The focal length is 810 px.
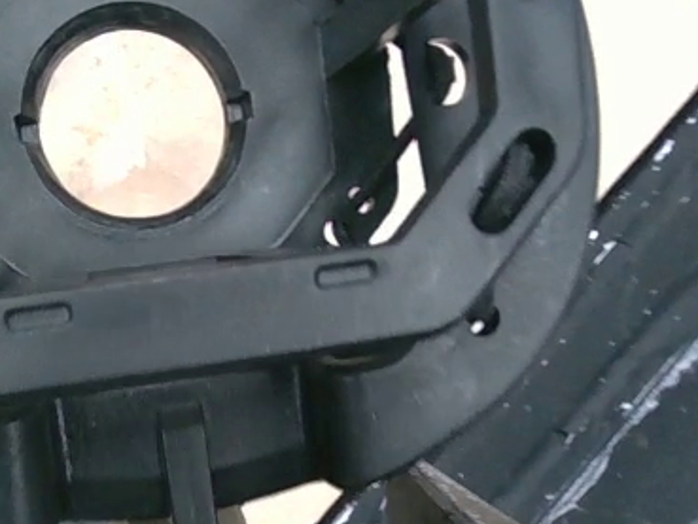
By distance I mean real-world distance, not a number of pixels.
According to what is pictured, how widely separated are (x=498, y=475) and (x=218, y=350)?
0.257 m

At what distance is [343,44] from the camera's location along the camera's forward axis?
4.61 inches

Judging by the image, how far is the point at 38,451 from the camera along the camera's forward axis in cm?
8.6

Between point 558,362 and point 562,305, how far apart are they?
0.229 m

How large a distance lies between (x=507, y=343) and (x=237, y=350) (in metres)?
0.036

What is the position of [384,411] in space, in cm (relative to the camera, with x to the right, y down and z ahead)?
(0.4, 1.7, 9.4)

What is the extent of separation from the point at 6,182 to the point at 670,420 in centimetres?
28.6

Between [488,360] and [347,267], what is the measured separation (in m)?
0.028

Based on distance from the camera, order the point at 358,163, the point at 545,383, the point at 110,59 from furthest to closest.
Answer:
the point at 545,383, the point at 110,59, the point at 358,163

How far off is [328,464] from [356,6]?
60 millimetres

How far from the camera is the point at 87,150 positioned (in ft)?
0.870

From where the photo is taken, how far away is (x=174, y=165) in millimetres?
274

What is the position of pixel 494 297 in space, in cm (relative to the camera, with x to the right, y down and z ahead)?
(1.6, 0.4, 9.5)

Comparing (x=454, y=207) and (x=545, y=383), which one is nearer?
(x=454, y=207)

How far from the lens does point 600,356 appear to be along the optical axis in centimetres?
32.1

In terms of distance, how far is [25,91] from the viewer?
0.370 feet

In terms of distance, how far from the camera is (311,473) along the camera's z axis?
4.01 inches

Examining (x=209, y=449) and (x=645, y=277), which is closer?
(x=209, y=449)

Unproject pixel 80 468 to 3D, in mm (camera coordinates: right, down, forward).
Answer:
(-33, 25, 94)

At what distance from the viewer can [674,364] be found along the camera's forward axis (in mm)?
329

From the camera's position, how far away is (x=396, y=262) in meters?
0.077

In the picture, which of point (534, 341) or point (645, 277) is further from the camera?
point (645, 277)

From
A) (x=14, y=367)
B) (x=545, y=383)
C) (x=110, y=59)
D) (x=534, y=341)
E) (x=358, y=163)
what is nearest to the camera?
(x=14, y=367)
